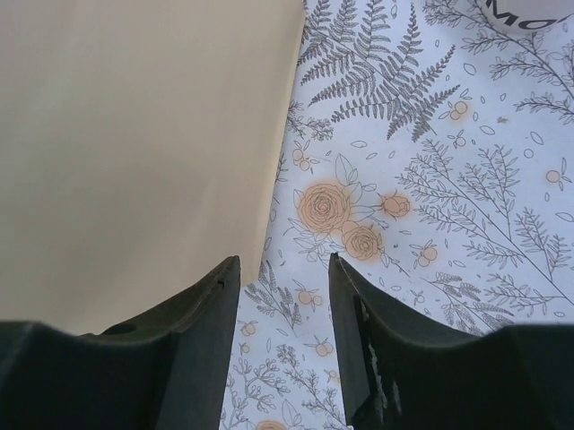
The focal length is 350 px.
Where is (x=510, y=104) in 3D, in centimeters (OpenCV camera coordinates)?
(15.6, -8.0, 24.4)

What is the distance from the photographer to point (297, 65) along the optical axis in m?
0.280

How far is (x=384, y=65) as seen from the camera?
0.864 ft

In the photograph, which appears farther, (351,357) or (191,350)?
(351,357)

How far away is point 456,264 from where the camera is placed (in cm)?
26.5

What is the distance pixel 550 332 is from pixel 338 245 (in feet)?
0.834

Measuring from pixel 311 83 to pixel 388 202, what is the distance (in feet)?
0.366

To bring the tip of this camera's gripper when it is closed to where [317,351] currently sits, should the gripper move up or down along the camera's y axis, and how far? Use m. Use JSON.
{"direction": "down", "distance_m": 0.095}

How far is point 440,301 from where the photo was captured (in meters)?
0.270

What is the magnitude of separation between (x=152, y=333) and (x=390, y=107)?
0.246 metres

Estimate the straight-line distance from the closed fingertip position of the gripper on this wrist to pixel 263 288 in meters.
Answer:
0.166

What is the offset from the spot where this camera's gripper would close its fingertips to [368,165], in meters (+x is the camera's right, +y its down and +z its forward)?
(0.064, -0.061, 0.125)

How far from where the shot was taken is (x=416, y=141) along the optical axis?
0.263 m

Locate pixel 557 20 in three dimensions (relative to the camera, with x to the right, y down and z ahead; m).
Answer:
(0.162, -0.119, 0.209)

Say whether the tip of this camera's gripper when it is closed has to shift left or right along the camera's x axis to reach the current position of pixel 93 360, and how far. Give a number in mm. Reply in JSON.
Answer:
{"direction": "left", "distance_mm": 23}

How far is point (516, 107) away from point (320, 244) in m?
0.172

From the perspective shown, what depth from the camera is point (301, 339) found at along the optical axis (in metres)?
0.305

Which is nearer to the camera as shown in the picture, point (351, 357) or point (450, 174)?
point (351, 357)

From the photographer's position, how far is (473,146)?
0.830 feet

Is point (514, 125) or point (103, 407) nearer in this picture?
point (103, 407)

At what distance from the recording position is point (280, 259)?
0.302 m

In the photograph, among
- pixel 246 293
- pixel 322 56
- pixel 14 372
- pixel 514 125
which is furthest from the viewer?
pixel 246 293

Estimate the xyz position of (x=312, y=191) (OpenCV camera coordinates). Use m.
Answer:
(0.021, -0.023, 0.288)

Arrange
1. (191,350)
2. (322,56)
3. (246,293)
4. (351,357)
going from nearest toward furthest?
(191,350) < (351,357) < (322,56) < (246,293)

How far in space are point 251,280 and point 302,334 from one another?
0.064 m

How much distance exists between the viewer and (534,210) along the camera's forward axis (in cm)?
24.7
